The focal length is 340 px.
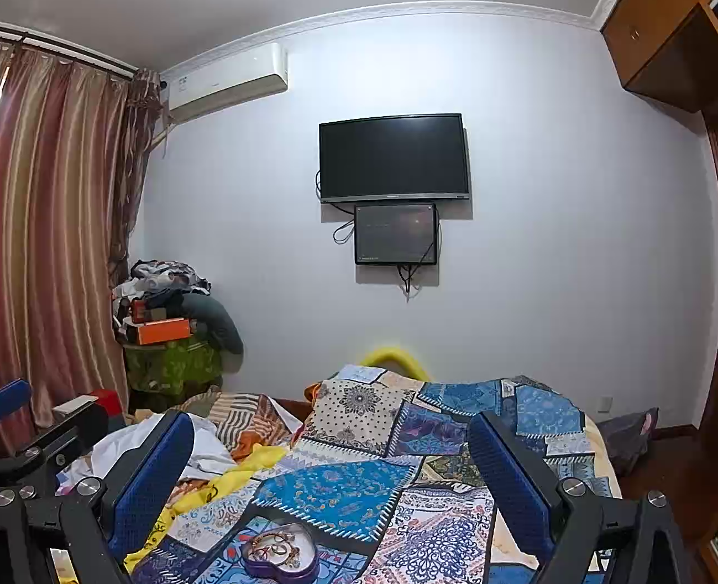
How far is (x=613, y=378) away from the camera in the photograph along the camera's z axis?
1.443 meters

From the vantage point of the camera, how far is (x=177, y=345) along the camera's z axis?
155.1 centimetres

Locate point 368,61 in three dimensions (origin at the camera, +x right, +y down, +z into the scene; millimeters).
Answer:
(88, -1316, 1625)

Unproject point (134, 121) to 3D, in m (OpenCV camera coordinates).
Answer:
(-1.505, -1.236, 1.778)

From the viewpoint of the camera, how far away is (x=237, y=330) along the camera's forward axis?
1.934 metres

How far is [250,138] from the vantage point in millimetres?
1832

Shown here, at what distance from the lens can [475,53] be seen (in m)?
1.484

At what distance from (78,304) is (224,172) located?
1.165m

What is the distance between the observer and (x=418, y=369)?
1.691 meters

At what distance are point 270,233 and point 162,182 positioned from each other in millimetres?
978

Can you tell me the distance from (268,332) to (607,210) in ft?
6.540

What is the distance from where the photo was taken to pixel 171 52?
1.694 meters

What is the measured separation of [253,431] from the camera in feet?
3.610

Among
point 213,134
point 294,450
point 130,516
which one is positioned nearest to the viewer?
point 130,516

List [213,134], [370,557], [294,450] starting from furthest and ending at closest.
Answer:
[213,134] → [294,450] → [370,557]

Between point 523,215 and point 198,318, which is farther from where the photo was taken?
point 198,318

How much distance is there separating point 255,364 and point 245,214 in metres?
0.883

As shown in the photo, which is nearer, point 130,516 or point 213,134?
point 130,516

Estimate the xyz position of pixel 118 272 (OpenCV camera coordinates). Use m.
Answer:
(-1.569, -0.164, 1.846)

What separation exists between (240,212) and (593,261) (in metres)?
1.957

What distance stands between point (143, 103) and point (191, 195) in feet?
2.907

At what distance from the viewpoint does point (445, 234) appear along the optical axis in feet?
5.326
